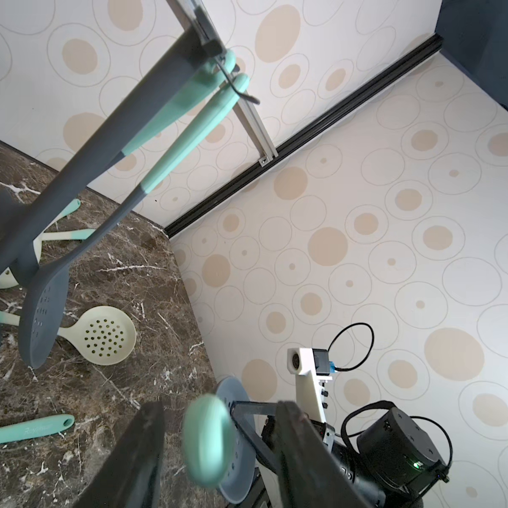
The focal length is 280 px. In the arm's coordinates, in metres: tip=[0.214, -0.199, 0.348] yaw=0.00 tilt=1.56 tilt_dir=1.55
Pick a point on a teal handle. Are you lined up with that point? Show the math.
Teal handle: at (223, 101)
Where the gripper would land if lowered straight down: left of the picture
Offset right in the picture ≈ -0.066 m, after correcting for the viewing angle (in raw pixels, the point is right of the landing spot)
Offset up in the picture ≈ 0.142 m
Picture right, in the arm's axes = (cos(yaw), sin(yaw)) = (cos(0.00), sin(0.00)) = (1.000, 0.000)
Picture up, in the arm's axes = (-sin(yaw), cos(yaw)) = (0.000, 1.000)
Move = offset right × picture right + offset up × picture up = -0.066 × (1.000, 0.000) + 0.142 × (0.000, 1.000) = (-0.066, 0.142) m
Goal = tip + move = (0.214, -0.199) + (-0.066, 0.142) = (0.148, -0.057) m
Distance to move = √((-0.066)² + 0.142²) = 0.157 m
Lined up (within 0.02 m)? 0.157 ≥ 0.02, so no
